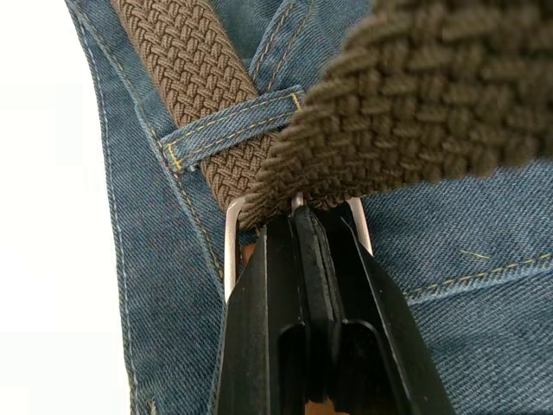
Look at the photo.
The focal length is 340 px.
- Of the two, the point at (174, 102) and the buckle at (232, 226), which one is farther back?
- the point at (174, 102)
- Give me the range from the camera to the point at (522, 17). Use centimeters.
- 4.3 cm
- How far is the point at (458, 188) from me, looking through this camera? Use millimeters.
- 103 mm
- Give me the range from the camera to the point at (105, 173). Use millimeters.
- 138 mm
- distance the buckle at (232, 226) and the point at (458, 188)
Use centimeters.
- 7.0 cm
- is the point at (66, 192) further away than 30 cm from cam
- no
